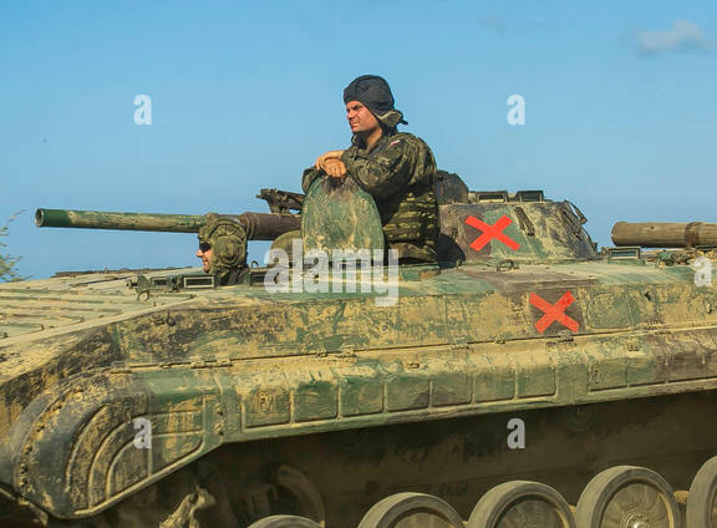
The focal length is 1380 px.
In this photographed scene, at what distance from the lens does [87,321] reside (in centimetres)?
672

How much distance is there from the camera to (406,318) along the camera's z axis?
7509 mm

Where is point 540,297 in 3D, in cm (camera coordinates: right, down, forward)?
(106, 19, 808)

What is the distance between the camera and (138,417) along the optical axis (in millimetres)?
6282

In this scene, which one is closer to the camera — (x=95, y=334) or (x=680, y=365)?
(x=95, y=334)

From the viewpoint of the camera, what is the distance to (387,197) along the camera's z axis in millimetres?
8551

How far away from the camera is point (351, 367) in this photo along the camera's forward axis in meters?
7.11

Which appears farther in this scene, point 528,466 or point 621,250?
point 621,250

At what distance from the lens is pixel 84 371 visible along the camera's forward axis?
250 inches

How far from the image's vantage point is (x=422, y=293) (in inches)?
300

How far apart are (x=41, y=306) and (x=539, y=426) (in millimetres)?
2996

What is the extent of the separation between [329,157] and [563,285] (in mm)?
1621

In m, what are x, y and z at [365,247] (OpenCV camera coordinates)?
(0.04, -0.10, 8.27)

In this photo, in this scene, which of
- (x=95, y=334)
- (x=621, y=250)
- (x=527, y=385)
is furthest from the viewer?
(x=621, y=250)

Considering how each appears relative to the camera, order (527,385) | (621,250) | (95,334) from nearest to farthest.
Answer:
(95,334) < (527,385) < (621,250)

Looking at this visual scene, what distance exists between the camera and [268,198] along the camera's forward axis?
9280 millimetres

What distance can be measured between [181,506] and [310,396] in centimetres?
84

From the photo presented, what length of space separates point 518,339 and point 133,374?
243 cm

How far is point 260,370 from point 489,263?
2.83 metres

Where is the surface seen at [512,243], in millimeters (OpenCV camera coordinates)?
(1088, -143, 9808)

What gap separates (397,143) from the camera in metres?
8.53

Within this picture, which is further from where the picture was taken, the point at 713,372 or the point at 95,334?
the point at 713,372

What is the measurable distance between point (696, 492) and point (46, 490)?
449 cm
